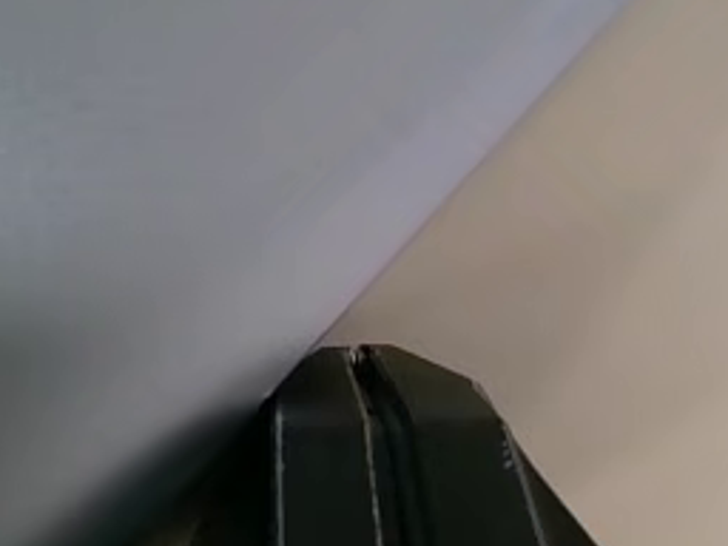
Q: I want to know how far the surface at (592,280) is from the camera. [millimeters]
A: 110 millimeters
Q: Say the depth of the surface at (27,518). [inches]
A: 3 inches
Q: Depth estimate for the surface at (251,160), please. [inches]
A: 3 inches
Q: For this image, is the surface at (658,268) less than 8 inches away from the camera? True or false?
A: True
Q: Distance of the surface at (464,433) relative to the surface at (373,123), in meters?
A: 0.03 meters
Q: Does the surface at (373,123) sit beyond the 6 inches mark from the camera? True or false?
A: False
